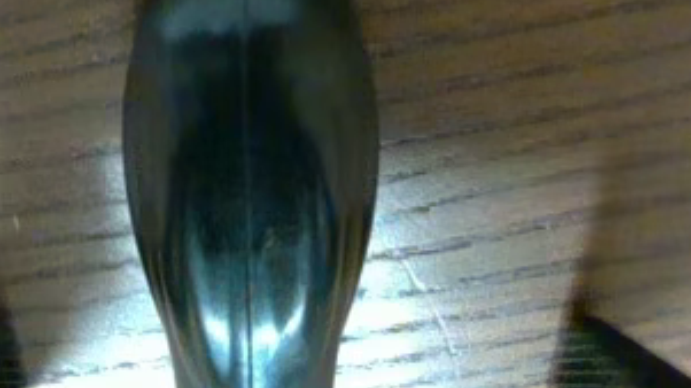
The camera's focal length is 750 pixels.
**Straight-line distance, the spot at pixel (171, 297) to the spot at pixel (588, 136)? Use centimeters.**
Roughly 4.7cm

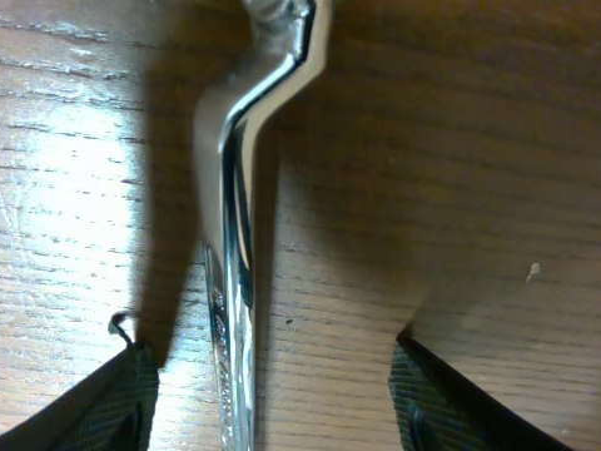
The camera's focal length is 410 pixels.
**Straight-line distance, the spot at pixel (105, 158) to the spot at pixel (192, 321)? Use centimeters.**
Roughly 4.0cm

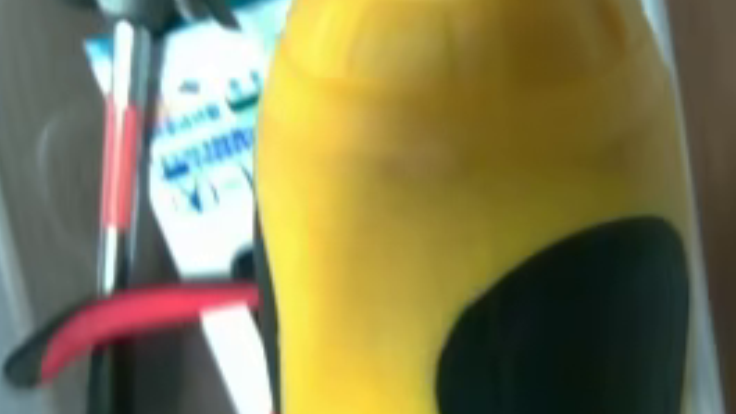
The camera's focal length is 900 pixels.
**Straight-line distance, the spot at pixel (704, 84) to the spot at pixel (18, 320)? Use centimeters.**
Roughly 24.4cm

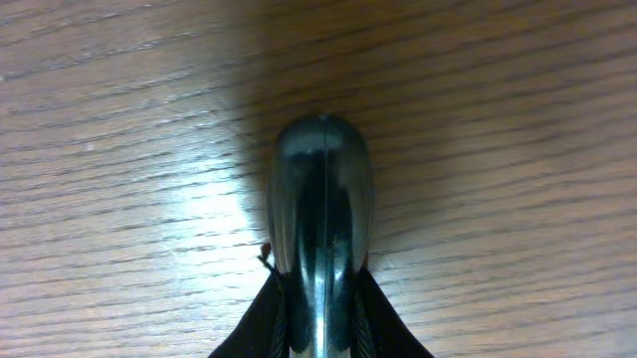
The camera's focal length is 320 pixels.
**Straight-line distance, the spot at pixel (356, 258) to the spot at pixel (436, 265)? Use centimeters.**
Roughly 3.2cm

